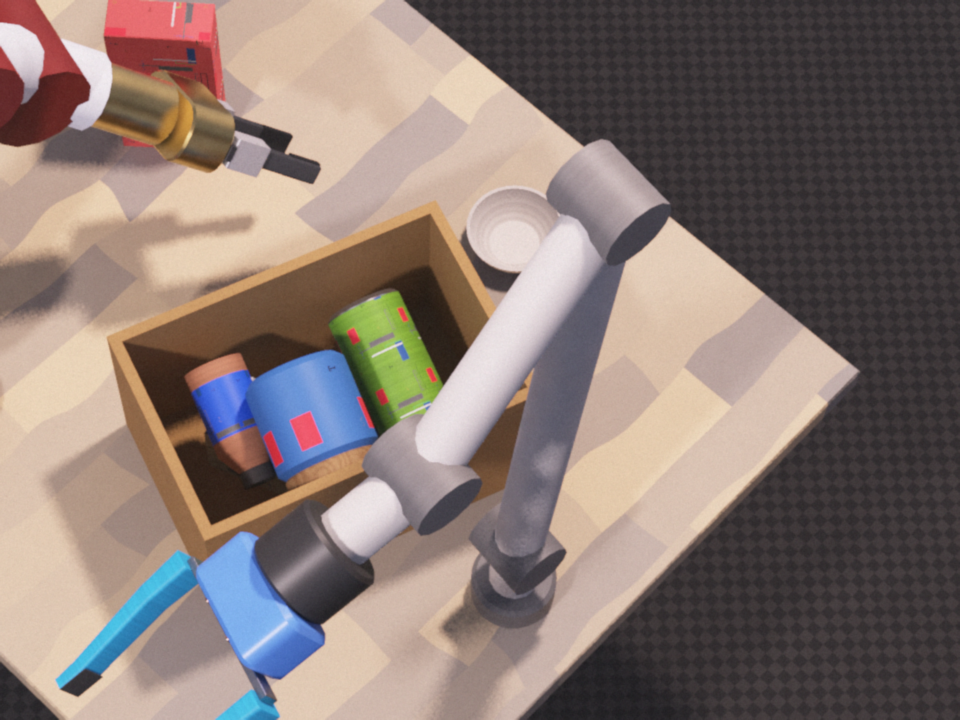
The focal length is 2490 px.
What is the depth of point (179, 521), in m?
2.092
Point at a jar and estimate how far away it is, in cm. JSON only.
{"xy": [311, 417], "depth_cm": 200.2}
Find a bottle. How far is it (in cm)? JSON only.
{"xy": [231, 418], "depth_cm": 205.6}
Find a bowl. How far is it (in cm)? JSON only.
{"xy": [509, 226], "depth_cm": 228.4}
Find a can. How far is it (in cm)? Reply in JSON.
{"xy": [386, 357], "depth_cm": 207.5}
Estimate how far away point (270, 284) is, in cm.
207.2
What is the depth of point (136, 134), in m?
2.051
